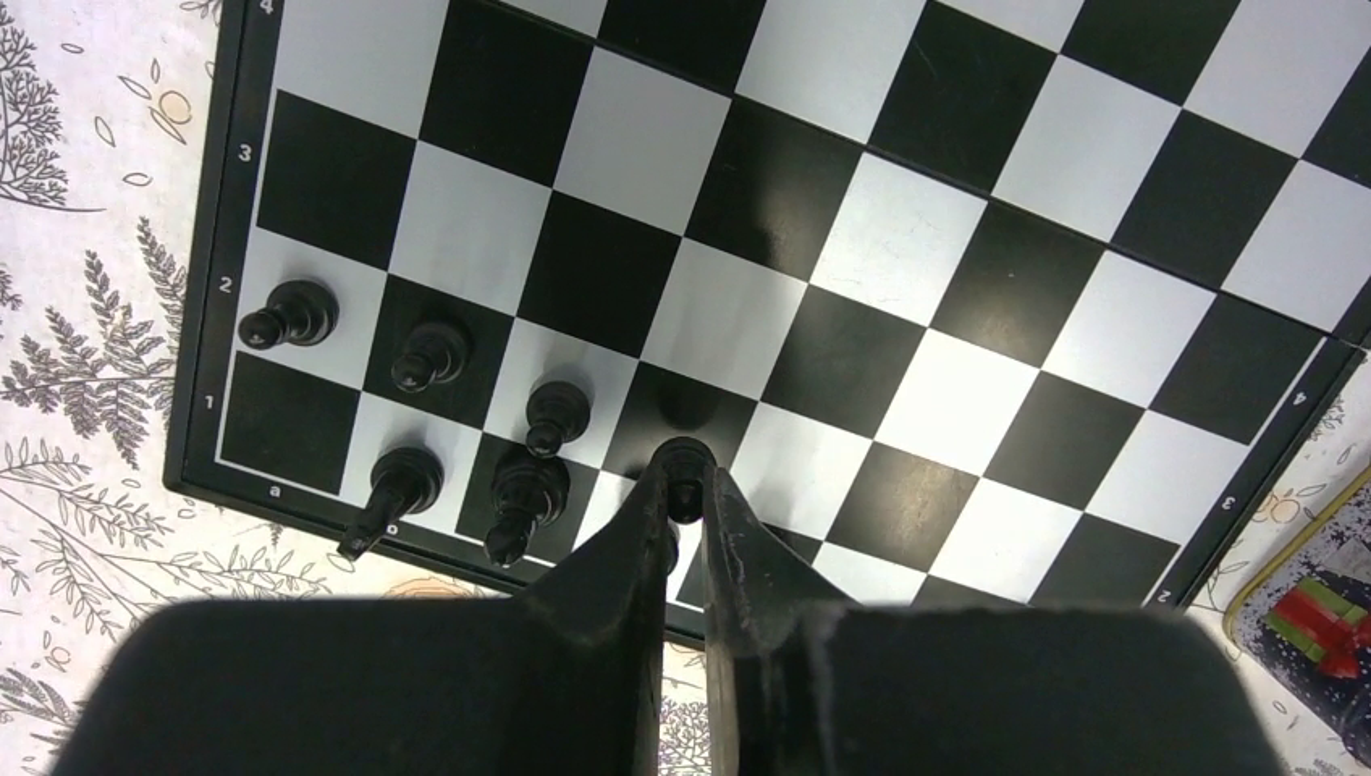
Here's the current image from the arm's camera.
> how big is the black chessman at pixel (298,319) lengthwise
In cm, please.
2 centimetres
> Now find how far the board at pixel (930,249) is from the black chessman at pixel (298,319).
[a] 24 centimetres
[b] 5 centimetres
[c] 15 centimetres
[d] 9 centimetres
c
